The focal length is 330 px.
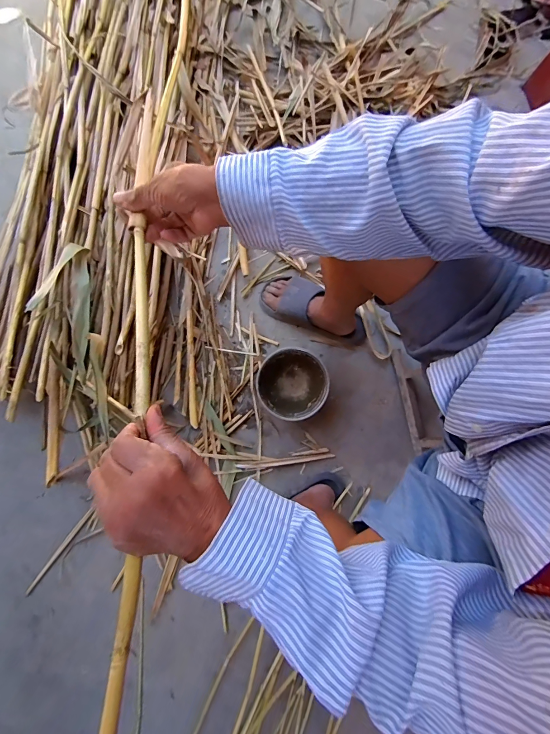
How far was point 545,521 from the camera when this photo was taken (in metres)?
0.248

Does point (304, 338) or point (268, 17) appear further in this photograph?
point (268, 17)

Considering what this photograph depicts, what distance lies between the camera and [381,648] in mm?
273

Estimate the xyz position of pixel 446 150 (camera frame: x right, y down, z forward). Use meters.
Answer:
(0.138, -0.173, 0.253)

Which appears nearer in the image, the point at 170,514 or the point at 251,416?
the point at 170,514

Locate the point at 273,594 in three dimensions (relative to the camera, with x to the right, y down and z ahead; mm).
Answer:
(0, 183, 278)

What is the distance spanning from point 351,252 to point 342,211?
1.86 inches

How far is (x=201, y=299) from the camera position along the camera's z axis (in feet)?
2.617

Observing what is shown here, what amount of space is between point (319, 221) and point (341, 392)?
1.770 ft

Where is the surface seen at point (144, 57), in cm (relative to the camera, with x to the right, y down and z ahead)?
(-31.1, -74.4, 78.7)

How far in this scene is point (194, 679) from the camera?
814 mm

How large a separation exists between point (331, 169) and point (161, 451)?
0.291 metres

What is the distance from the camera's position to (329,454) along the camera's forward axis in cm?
81.5

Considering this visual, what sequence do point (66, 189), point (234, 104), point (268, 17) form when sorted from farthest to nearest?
point (268, 17) > point (234, 104) > point (66, 189)

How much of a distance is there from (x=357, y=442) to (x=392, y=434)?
8.9 cm

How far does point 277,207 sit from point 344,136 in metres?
0.088

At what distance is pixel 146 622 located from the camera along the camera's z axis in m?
0.825

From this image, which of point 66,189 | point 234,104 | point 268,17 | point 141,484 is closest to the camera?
point 141,484

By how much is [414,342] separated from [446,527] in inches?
9.89

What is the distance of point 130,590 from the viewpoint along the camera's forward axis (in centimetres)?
28.2

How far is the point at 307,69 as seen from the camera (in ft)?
2.627

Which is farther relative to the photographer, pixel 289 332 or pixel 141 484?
pixel 289 332

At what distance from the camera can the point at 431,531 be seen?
404 millimetres
